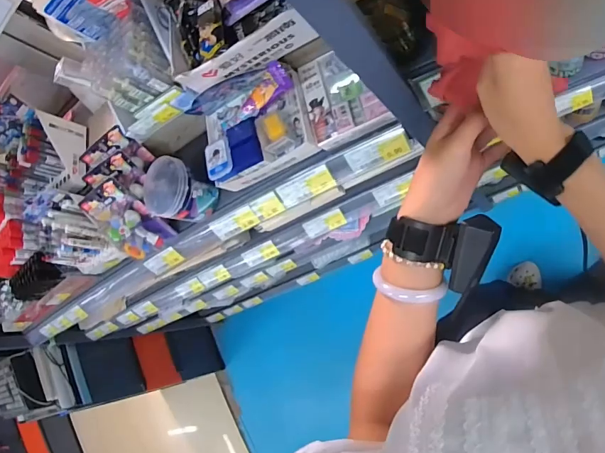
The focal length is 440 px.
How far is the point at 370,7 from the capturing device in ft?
1.055

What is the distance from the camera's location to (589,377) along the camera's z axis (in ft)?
0.703

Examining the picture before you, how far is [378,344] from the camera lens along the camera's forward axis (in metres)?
0.396

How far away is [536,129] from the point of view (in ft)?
0.977

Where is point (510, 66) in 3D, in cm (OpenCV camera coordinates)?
(14.9, -12.2, 28.2)

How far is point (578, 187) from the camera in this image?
0.971 ft

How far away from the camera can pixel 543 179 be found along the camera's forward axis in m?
0.314

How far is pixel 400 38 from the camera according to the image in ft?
1.273

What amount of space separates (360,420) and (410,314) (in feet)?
0.396

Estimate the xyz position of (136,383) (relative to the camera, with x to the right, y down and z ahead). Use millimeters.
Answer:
(-625, 534, 1395)

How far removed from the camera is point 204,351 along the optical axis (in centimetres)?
182.0

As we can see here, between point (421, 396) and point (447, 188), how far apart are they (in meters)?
0.176

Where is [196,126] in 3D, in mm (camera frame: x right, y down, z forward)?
(-170, -145, 652)

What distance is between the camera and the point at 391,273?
38.7cm
